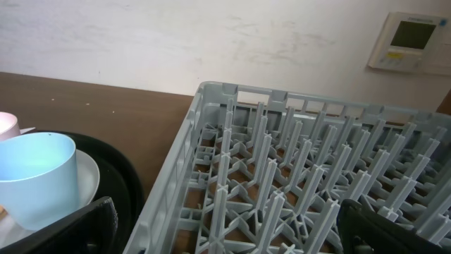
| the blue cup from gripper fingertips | 26.3 cm |
